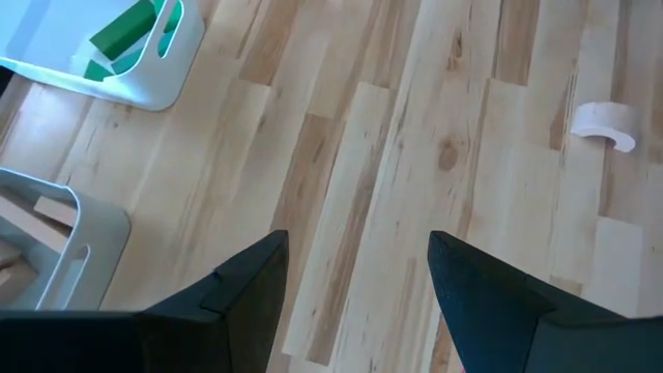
(1) For my lab report, what is the width of the tan wooden arch block at (604,123)? Use mm.
Solution: 35 mm
